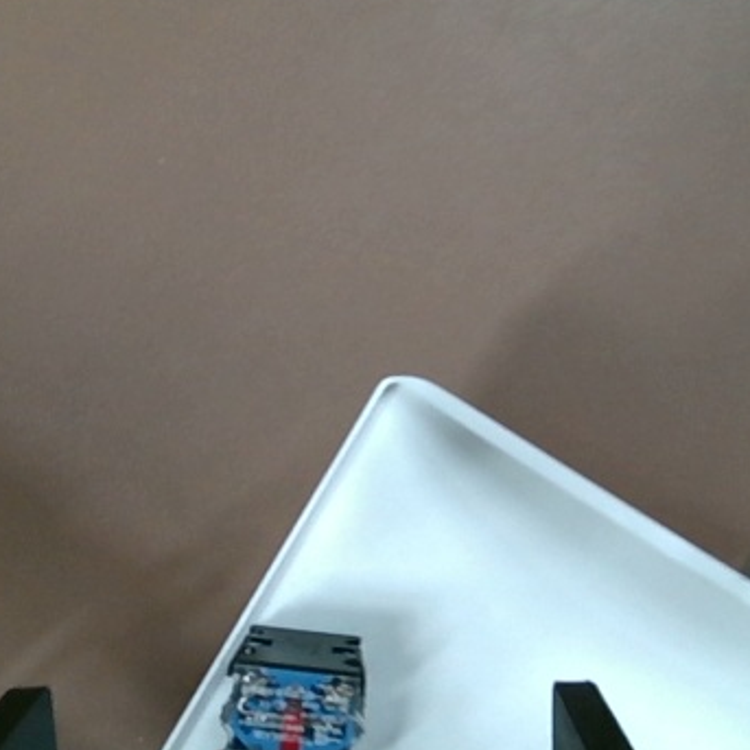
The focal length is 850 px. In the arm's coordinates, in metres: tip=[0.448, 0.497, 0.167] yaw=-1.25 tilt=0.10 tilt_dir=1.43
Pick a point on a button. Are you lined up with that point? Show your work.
Button: at (294, 724)
Going straight down, the gripper lands at: (356, 547)
Error right in the image ≈ -0.014 m
Error up in the image ≈ -0.040 m
Image right, in the arm's axes = (cos(yaw), sin(yaw)) = (cos(-1.25), sin(-1.25)) = (0.315, -0.949)
Image up, in the arm's axes = (-sin(yaw), cos(yaw)) = (0.949, 0.315)
Move = error right · image right + error up · image up = -0.014 · (0.315, -0.949) + (-0.040) · (0.949, 0.315) = (-0.042, 0.001) m
New position = tip + move = (0.448, 0.497) + (-0.042, 0.001) = (0.406, 0.498) m
Distance to move = √((-0.042)² + 0.001²) = 0.042 m
Lined up (within 0.02 m)? 0.042 ≥ 0.02, so no
